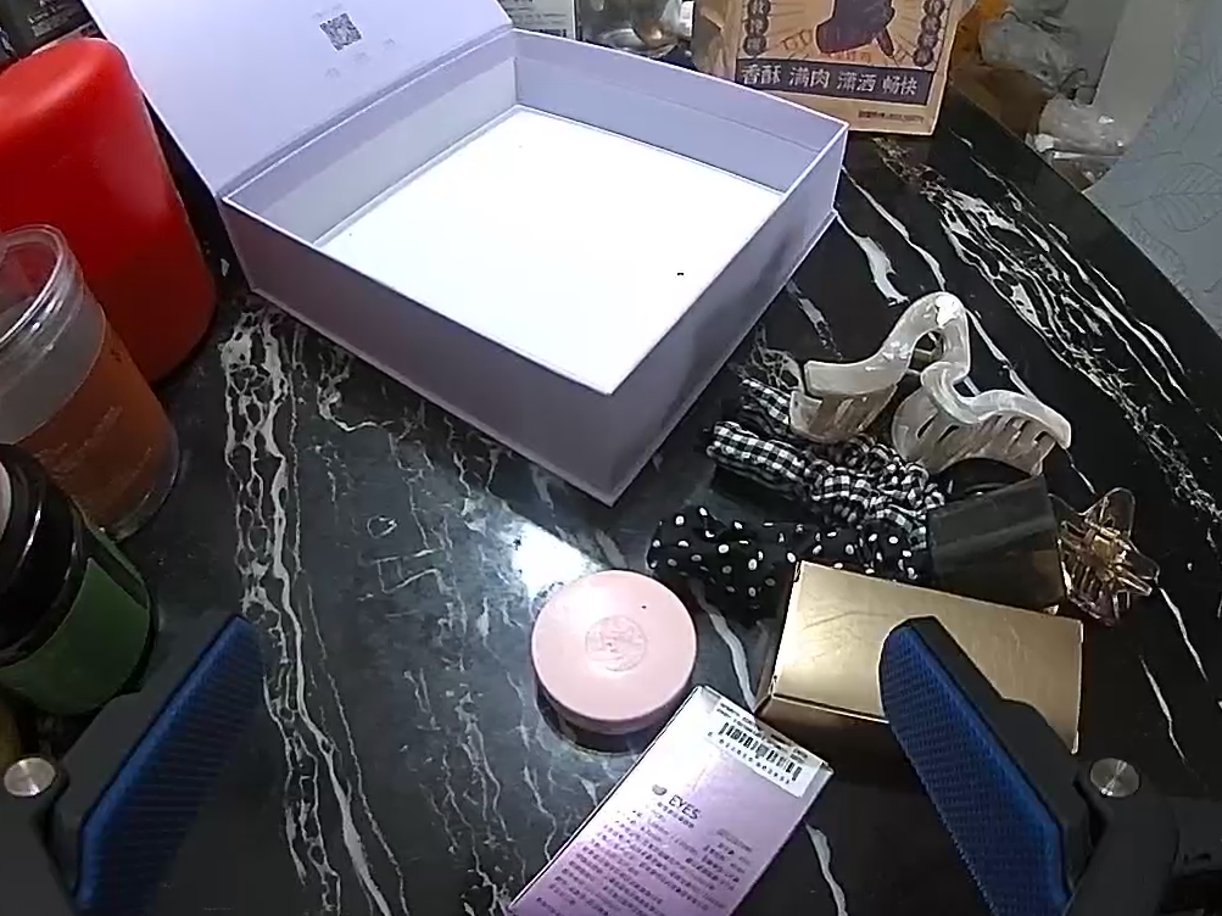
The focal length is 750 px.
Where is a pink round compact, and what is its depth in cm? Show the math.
Pixel: (612, 634)
Edge pixels: (537, 673), (693, 631)
Size in pixels = √((693 - 537)² + (673 - 631)²) = 162 px
Physical size ≈ 4.9 cm
Depth = focal length · physical size / size in pixels = 750 · 4.9 / 162 = 22.7 cm
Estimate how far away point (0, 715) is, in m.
0.191
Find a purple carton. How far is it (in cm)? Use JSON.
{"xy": [679, 843], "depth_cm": 18.0}
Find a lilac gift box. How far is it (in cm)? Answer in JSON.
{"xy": [551, 233], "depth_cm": 37.4}
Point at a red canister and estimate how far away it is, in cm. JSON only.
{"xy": [56, 139], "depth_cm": 22.6}
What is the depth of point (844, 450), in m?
0.256
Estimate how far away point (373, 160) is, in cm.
38.8
